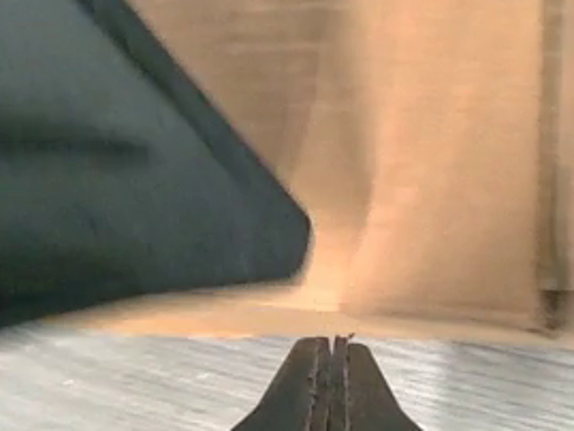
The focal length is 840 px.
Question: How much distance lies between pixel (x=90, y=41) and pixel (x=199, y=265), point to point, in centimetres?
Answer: 3.4 cm

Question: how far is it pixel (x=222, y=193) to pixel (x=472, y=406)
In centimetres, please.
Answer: 12.1 cm

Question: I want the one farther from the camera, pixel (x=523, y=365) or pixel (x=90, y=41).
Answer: pixel (x=523, y=365)

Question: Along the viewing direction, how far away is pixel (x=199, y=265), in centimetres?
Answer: 11.7 cm

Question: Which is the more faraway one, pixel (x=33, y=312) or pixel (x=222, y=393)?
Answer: pixel (x=222, y=393)

